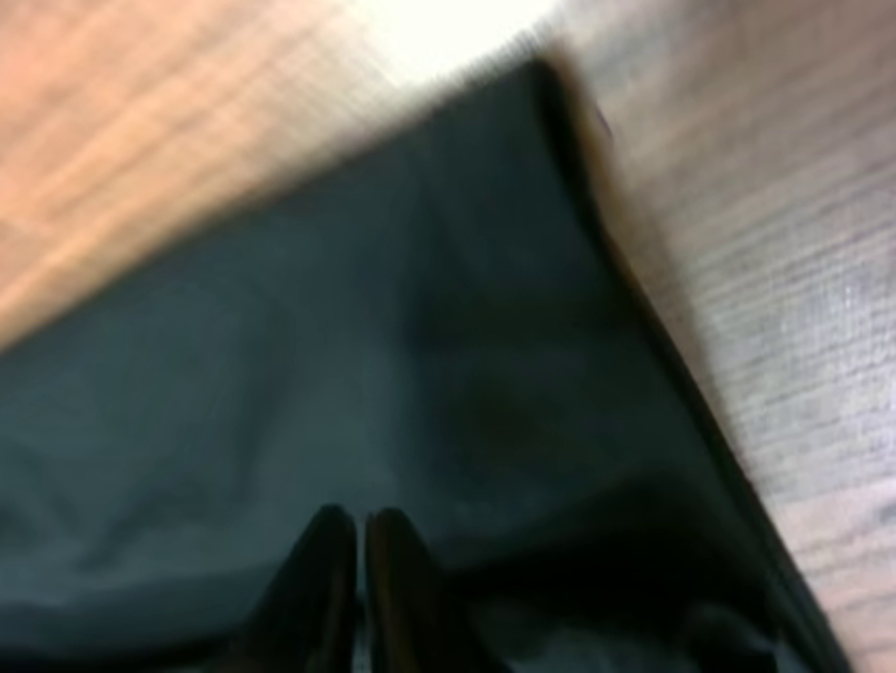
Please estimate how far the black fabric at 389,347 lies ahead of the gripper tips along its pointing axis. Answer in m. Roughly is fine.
0.05 m
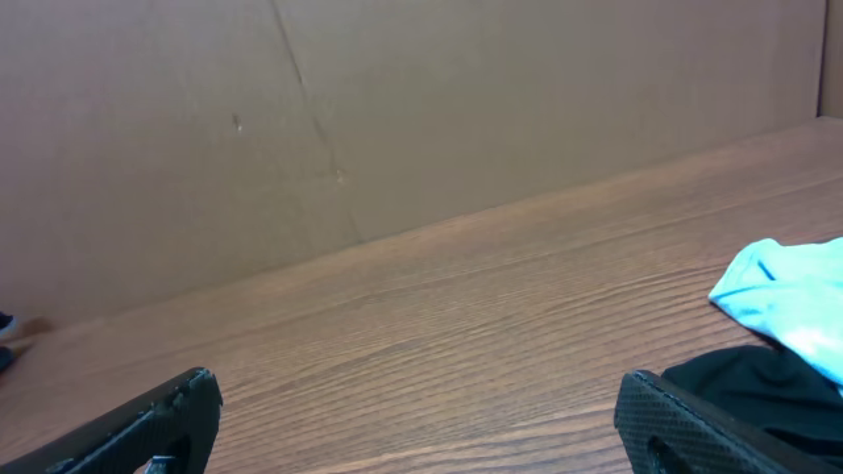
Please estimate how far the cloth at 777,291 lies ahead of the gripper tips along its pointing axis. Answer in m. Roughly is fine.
0.18 m
